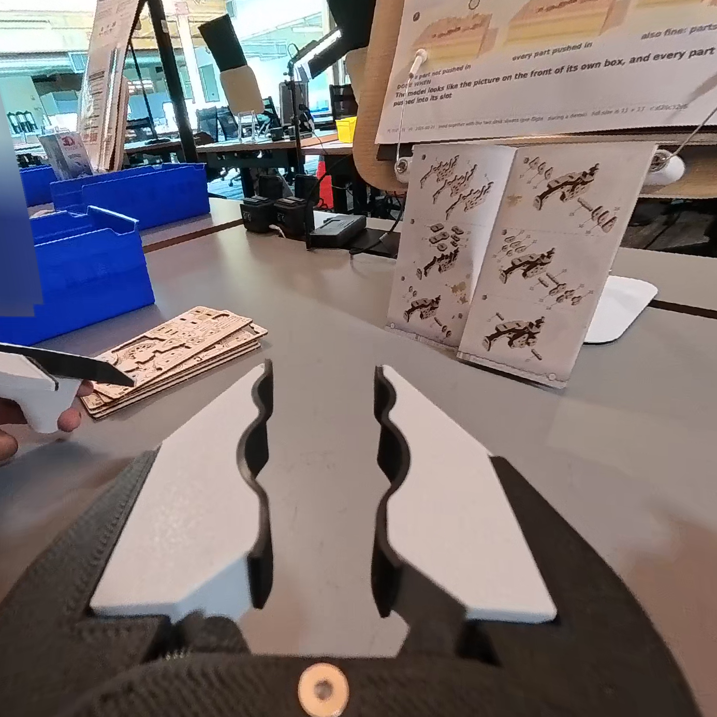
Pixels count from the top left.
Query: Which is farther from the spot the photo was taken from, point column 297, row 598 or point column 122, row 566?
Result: point column 297, row 598
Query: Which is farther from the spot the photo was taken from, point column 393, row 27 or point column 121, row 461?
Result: point column 393, row 27
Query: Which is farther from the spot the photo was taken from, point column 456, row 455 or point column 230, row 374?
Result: point column 230, row 374
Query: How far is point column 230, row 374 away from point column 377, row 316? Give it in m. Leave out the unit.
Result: 0.174
